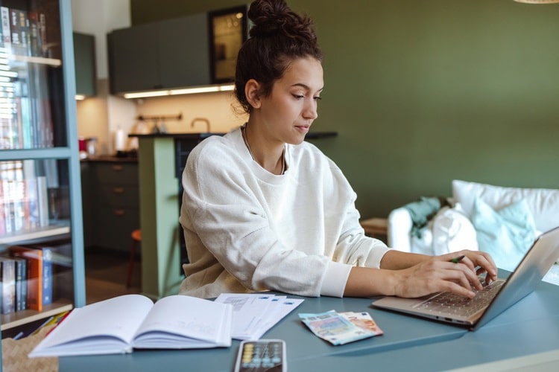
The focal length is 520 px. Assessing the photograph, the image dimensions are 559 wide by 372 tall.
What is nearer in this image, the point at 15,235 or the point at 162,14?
the point at 15,235

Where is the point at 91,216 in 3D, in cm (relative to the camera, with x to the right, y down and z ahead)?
(-189, 31, 518)

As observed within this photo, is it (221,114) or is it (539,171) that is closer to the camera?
(539,171)

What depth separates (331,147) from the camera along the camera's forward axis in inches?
162

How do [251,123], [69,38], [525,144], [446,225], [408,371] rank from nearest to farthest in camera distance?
[408,371], [251,123], [69,38], [446,225], [525,144]

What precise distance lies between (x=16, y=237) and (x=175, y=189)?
5.44 ft

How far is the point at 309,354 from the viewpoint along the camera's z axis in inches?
31.2

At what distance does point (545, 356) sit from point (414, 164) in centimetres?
296

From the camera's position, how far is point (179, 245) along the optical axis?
3.46m

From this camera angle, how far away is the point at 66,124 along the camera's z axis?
5.79ft

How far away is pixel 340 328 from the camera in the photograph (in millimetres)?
877

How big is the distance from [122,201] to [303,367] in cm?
441

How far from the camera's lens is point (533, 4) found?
3178mm

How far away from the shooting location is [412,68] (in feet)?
12.0

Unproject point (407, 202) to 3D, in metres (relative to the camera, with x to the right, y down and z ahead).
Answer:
(0.93, 0.12, 3.77)

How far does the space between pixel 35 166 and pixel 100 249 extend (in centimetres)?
372

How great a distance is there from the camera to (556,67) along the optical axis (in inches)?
123

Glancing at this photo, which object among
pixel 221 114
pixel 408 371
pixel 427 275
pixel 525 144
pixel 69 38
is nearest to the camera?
pixel 408 371

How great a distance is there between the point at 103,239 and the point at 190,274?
4062 mm

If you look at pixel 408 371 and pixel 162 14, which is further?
pixel 162 14

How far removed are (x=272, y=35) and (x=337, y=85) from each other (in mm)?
2811

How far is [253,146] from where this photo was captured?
53.6 inches

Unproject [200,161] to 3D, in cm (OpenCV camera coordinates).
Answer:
(-19, -6, 121)
